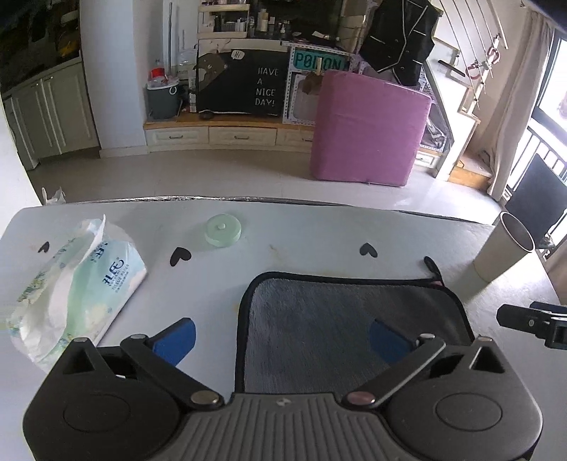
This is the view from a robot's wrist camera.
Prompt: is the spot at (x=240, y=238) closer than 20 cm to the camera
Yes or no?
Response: No

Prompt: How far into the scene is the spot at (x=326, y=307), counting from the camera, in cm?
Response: 29.4

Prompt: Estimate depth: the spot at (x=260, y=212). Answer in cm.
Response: 39.2

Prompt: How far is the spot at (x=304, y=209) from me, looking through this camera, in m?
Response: 0.408

